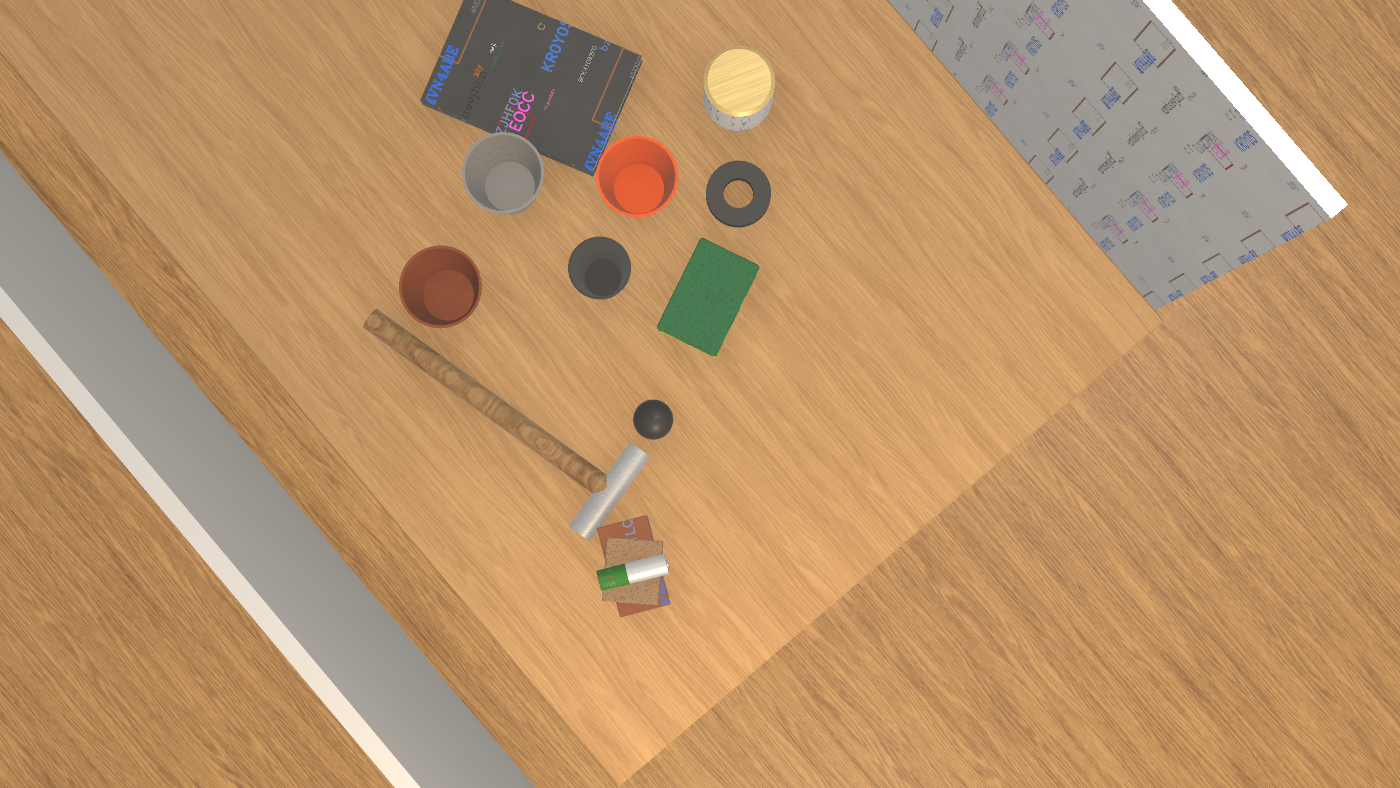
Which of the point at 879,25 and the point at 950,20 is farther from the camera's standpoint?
the point at 950,20

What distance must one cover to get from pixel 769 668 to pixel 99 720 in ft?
2.951

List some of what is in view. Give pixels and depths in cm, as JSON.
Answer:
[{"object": "box", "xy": [628, 554], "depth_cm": 283.9}, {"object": "cup", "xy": [503, 173], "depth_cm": 302.4}]

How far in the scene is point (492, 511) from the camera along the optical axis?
9.870ft

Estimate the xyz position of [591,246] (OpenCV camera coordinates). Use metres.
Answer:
(-0.113, -0.153, 2.943)

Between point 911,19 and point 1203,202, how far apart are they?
72.7cm

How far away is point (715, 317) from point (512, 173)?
269mm

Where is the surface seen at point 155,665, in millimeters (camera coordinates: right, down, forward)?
(-730, 364, 3791)

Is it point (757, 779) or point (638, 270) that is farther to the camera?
point (757, 779)

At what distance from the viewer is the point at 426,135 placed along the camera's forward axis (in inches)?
119.31

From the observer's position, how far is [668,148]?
3.030 meters

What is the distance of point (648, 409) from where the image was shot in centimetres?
297.5

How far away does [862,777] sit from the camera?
378.4 centimetres

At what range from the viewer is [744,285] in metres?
2.992

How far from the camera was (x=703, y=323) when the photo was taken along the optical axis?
9.809 ft

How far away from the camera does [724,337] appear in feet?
9.806

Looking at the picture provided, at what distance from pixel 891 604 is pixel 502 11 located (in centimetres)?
114.8

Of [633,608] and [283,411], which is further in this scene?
[283,411]
